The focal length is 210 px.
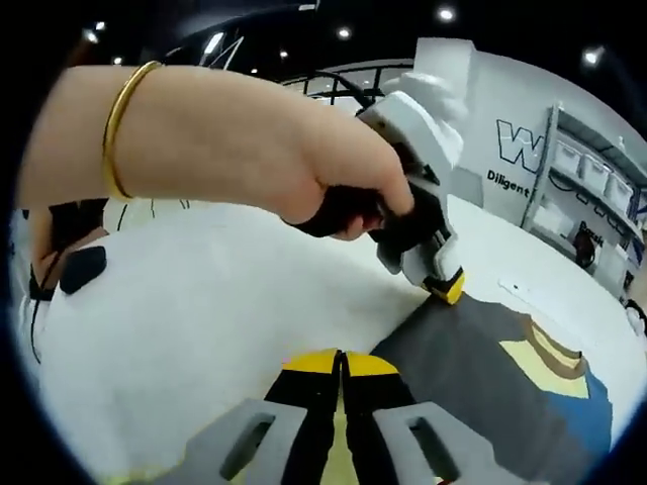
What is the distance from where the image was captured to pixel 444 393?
10.4 centimetres

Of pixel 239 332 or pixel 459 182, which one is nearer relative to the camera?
pixel 239 332

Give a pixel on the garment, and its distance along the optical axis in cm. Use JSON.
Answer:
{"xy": [485, 375], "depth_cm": 11.4}

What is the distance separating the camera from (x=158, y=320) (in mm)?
124

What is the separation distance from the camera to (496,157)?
64.64 inches

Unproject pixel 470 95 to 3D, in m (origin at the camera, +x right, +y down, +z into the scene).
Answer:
(1.471, -1.729, 1.488)

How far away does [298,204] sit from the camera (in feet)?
0.31

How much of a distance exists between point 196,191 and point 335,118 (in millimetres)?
63

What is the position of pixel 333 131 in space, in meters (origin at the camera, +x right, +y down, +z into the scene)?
(-0.001, -0.047, 0.073)

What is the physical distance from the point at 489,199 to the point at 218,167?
255.0 cm

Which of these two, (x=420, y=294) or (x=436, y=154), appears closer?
(x=436, y=154)

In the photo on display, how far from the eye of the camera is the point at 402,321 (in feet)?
0.56

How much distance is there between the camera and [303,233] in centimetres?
28.5

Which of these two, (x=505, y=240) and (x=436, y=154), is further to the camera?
(x=505, y=240)

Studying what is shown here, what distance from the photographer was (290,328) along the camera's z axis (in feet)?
0.49

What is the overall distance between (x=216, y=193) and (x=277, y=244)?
18.1cm

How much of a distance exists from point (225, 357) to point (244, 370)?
1.7 centimetres

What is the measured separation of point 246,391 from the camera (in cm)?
10.1
